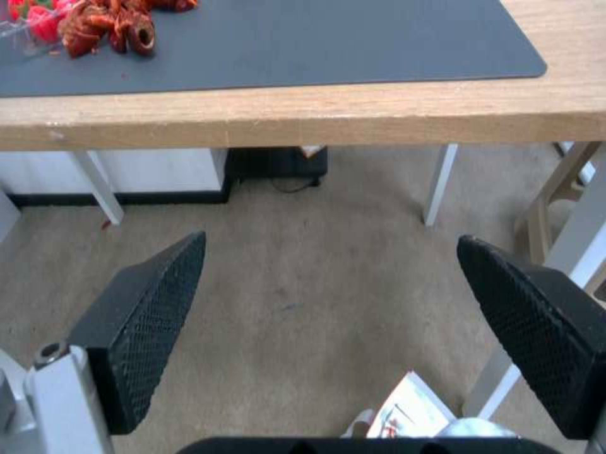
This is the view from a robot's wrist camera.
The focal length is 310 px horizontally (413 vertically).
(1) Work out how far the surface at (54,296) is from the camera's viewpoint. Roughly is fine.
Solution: 41 inches
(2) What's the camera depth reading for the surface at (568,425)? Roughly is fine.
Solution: 3 inches
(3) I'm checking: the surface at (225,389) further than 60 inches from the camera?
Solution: no
